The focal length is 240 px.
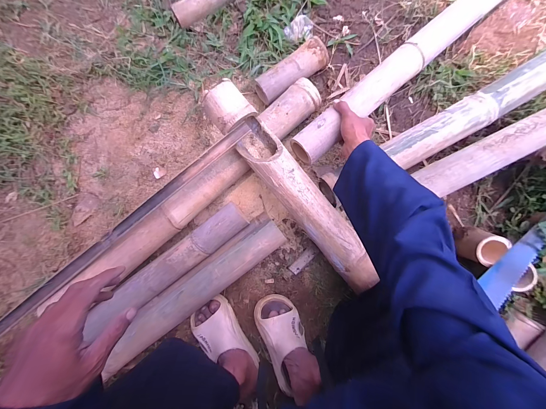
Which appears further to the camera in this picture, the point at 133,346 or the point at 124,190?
the point at 124,190

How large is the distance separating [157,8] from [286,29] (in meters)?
0.369

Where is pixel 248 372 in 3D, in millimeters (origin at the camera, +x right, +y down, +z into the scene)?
(-59, 401, 568)

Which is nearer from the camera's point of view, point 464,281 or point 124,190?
point 464,281

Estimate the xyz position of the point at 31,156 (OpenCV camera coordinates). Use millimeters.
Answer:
(-668, -132, 661)

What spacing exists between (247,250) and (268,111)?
1.173 ft

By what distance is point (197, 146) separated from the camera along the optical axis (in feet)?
2.225

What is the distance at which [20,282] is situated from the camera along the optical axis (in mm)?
684

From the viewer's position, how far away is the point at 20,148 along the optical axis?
25.94 inches

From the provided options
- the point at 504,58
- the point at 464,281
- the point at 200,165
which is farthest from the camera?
the point at 504,58

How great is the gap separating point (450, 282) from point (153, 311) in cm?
60.4

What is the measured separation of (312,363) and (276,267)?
0.765 ft

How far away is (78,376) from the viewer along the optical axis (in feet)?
0.745

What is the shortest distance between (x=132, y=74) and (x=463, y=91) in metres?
0.906

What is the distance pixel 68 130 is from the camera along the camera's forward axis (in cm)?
65.6

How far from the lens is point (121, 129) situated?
2.180 feet

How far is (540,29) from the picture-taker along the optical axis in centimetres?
61.3

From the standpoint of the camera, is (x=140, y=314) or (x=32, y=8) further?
(x=32, y=8)

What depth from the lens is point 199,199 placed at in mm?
592

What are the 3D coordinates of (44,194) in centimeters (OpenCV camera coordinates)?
(-62.9, -2.8, 65.8)

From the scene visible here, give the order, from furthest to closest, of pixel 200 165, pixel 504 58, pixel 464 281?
pixel 504 58
pixel 200 165
pixel 464 281

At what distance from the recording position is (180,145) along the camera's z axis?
26.71 inches

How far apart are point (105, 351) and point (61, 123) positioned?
0.683 meters
